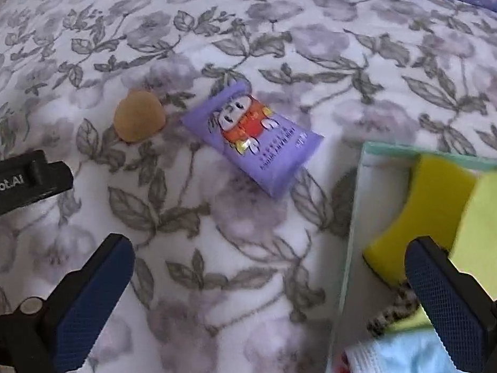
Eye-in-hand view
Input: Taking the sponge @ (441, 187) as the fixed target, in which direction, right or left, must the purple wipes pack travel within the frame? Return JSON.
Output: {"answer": "right"}
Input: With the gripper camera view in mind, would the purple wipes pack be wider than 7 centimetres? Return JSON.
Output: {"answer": false}
